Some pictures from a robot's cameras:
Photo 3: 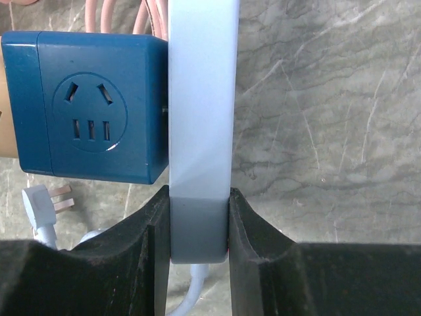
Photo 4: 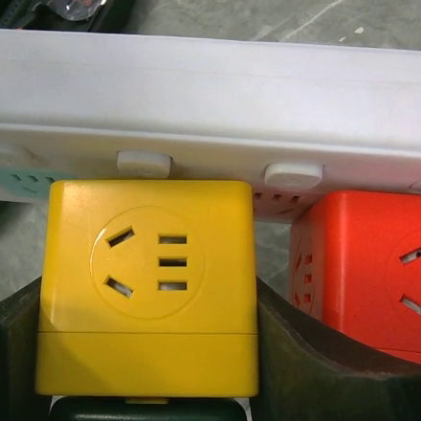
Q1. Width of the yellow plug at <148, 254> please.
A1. About 0.057 metres across.

